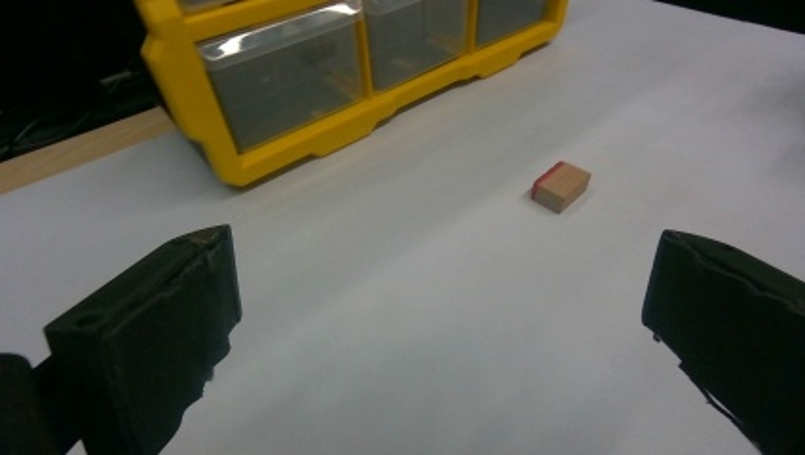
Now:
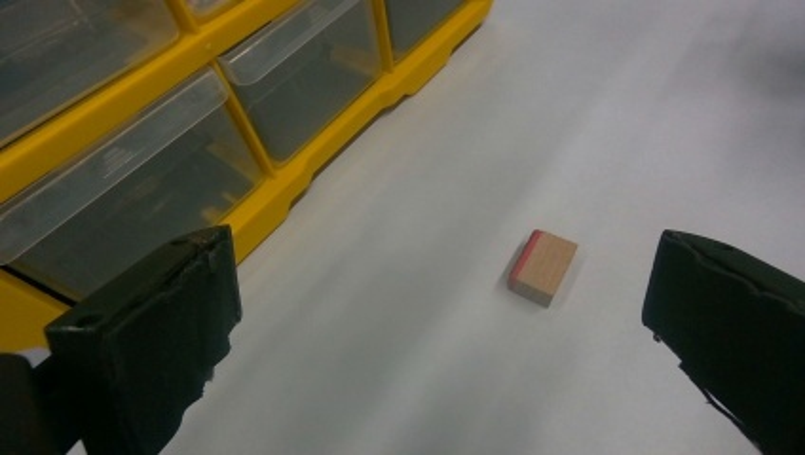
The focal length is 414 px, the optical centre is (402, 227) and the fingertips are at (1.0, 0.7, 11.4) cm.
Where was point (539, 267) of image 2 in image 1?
[558, 180]
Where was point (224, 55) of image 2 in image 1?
out of view
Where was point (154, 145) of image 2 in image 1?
[313, 30]
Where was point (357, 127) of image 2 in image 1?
[437, 87]
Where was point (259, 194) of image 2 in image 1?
[355, 107]
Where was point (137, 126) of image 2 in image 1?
[306, 16]
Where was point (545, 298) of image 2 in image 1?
[558, 202]
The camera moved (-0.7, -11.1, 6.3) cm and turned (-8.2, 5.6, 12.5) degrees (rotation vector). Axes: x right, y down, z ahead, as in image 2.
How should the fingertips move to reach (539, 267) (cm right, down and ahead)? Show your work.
Match in image 1: (558, 180)
Lens distortion: small
Corrected for the turn = (558, 180) rotated by (8.2, -5.6, -12.5) degrees = (498, 93)
Parallax in y = 93 - 267 = -174 px
Pixels from centre = 93 - 227 = -134 px
Depth = (focal length * move down - pixels from centre * move ahead) / parallax = (414 * (-11.1) - (-134) * 6.3) / (-174) = (-4595.4 - (-844.2)) / (-174) = -3751.2 / (-174) = 21.6 cm
Right of the camera = (x - centre x) * depth / focal length = (539 - 402) * 21.6 / 414 = 7.1 cm
Down from the camera = (y - centre y) * depth / focal length = (267 - 227) * 21.6 / 414 = 2.1 cm
From the fingertips = (right, down, depth) - fingertips = (7.1, 2.1, 21.6) - (1.0, 0.7, 11.4) = (6.1, 1.4, 10.2) cm
Between the fingers? no
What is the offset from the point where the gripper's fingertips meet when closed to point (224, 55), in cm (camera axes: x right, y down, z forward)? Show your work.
Match in image 1: out of view, so can't triangulate
Estimated depth ≈ 19.3 cm
Right of the camera = (x - centre x) * depth / focal length = (224 - 402) * 19.3 / 414 = -8.3 cm
Down from the camera = (y - centre y) * depth / focal length = (55 - 227) * 19.3 / 414 = -8.0 cm
From the fingertips = (right, down, depth) - fingertips = (-8.3, -8.0, 19.3) - (1.0, 0.7, 11.4) = (-9.3, -8.7, 7.9) cm
Between the fingers? no
